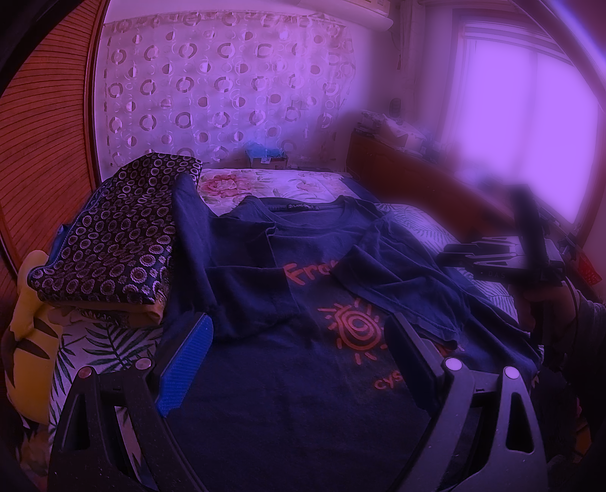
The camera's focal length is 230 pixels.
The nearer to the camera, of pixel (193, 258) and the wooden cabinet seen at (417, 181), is pixel (193, 258).
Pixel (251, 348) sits 18 centimetres from the camera.
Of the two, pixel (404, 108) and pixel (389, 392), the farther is pixel (404, 108).
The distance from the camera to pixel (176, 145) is 155 centimetres.
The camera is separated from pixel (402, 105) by 165 centimetres.
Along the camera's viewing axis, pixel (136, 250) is 18 centimetres out.
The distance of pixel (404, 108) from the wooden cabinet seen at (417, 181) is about 88 centimetres.
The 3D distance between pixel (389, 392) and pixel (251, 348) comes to 13 centimetres.
